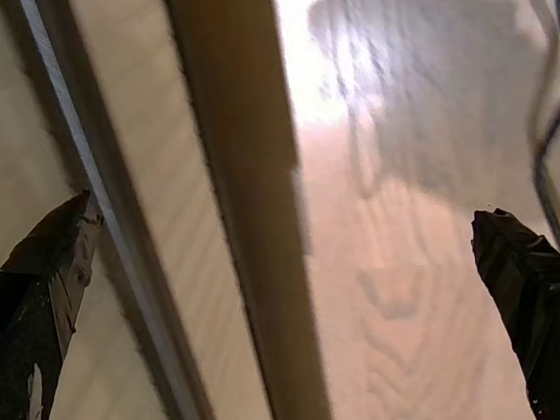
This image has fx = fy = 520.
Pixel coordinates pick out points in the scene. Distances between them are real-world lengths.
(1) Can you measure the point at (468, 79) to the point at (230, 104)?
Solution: roughly 18.0 centimeters
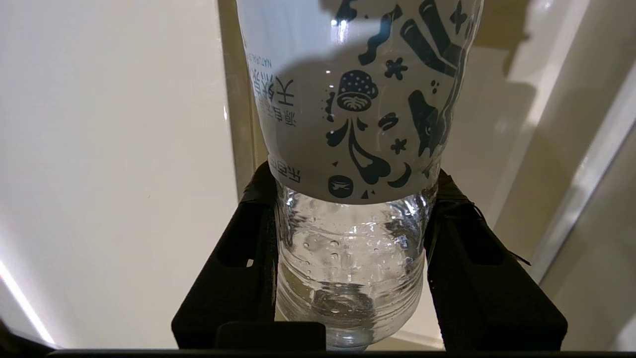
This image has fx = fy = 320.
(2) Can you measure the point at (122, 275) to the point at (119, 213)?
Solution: roughly 7.0 centimeters
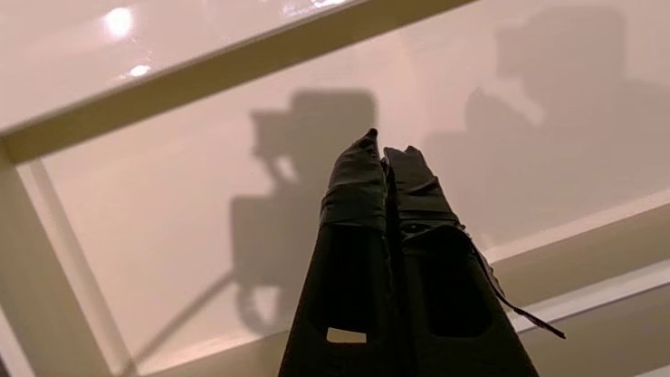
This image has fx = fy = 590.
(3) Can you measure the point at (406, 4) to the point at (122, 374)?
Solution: roughly 25.7 centimeters
